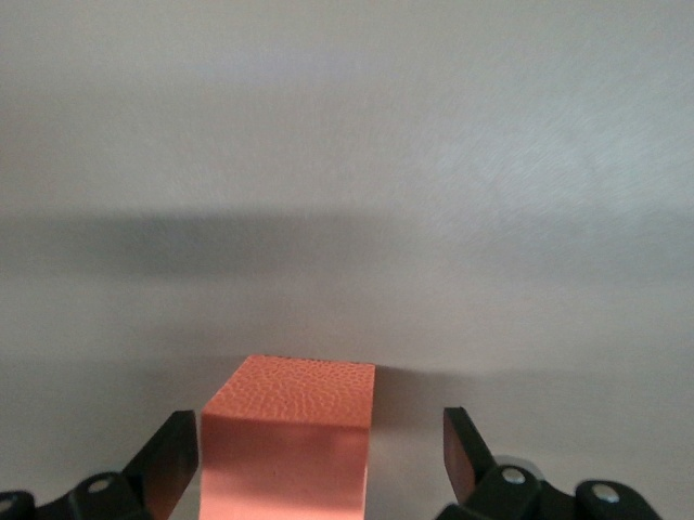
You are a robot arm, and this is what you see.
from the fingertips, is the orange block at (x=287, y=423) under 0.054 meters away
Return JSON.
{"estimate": true}
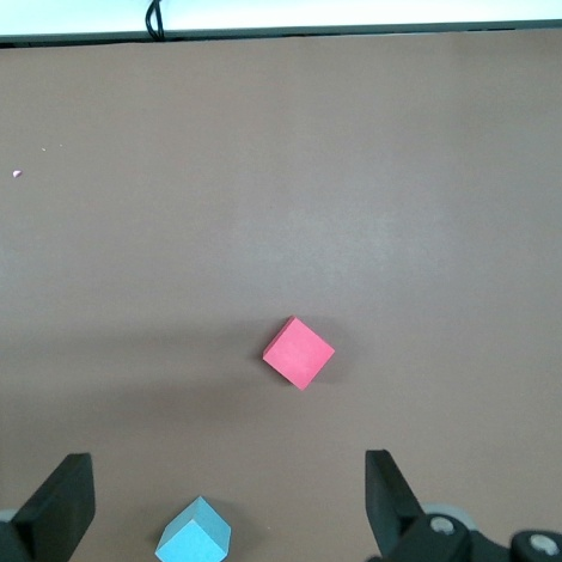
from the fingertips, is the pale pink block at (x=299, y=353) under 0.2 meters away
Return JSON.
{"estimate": false}
